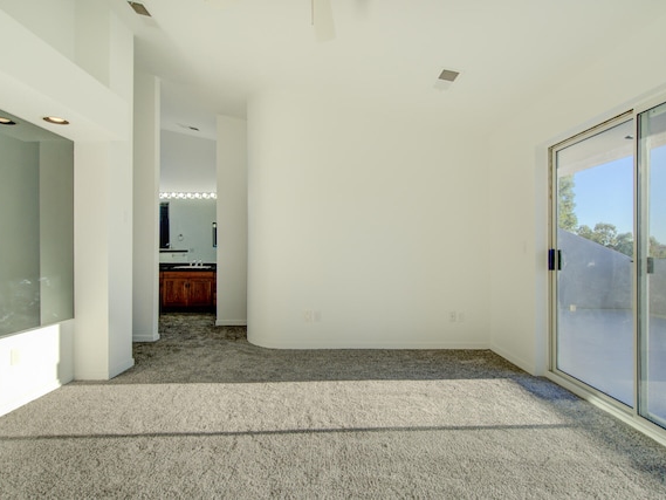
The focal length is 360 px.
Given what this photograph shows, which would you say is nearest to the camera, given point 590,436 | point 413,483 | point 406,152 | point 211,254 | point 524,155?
point 413,483

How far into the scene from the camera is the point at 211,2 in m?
2.30

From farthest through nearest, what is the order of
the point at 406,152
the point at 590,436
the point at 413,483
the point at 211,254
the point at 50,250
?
the point at 211,254, the point at 406,152, the point at 50,250, the point at 590,436, the point at 413,483

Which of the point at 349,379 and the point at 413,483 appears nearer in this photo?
the point at 413,483

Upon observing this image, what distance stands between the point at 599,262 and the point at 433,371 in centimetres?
169

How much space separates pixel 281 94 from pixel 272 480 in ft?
13.0

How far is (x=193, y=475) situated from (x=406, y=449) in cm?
118

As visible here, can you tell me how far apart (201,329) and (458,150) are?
14.0ft

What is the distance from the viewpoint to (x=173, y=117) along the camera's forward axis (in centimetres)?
577

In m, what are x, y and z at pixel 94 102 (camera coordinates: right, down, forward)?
(-1.86, -1.15, 2.78)

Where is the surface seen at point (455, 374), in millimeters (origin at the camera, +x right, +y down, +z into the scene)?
(1170, 1185, 3505)

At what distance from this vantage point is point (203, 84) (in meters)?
4.52

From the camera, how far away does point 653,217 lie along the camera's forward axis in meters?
2.41

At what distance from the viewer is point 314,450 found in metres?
2.11

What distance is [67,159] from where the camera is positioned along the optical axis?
317 centimetres

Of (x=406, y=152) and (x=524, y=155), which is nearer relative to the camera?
(x=524, y=155)

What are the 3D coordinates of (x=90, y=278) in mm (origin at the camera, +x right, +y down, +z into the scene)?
(-2179, 252, 3205)

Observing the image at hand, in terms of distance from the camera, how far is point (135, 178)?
15.6ft

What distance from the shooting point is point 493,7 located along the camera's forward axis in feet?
8.11

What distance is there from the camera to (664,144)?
2.36m

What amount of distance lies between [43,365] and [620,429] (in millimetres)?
4278

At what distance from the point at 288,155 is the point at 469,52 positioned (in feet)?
7.19

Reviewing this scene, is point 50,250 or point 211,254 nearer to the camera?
point 50,250
